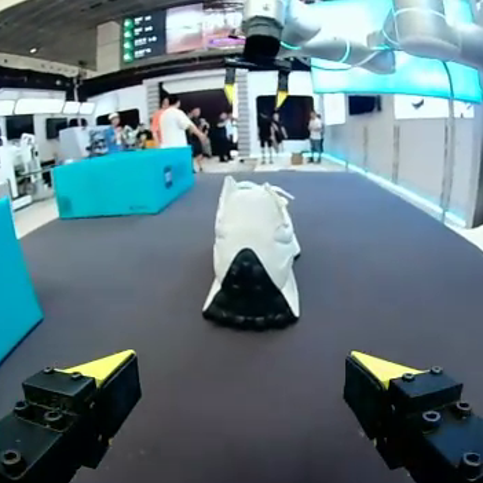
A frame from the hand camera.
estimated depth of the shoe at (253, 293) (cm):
24.4
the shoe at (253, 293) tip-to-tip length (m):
0.129
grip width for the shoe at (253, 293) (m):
0.071
